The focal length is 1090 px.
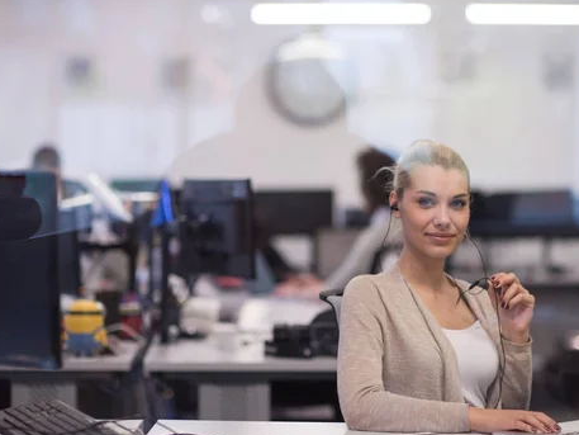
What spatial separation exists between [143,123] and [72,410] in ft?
16.9

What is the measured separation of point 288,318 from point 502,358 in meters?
2.21

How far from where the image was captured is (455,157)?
8.16ft

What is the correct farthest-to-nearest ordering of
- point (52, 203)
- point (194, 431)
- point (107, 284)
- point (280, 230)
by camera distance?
point (280, 230), point (107, 284), point (52, 203), point (194, 431)

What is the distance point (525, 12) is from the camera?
7188 millimetres

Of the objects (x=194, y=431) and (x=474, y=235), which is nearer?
(x=194, y=431)

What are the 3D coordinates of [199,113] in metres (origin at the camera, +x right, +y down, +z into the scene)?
(-0.60, -0.69, 7.30)

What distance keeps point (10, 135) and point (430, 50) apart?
2874mm

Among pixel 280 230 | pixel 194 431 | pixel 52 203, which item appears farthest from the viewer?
pixel 280 230

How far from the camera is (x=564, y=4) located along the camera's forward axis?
7.20 m

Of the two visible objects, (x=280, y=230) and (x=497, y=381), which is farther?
(x=280, y=230)

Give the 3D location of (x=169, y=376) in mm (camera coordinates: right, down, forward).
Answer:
(-398, 524, 3621)

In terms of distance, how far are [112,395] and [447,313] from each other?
5.03 feet

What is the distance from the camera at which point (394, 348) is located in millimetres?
2389

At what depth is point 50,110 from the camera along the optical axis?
290 inches

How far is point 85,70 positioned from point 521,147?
2964 millimetres

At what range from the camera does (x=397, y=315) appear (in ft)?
7.84

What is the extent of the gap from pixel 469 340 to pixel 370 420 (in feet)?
1.15

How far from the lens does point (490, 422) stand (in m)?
2.19

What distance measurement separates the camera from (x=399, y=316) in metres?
2.39

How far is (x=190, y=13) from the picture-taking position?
23.8 feet

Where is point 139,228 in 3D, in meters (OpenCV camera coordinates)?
(-0.67, 0.05, 4.94)

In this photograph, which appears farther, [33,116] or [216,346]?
[33,116]
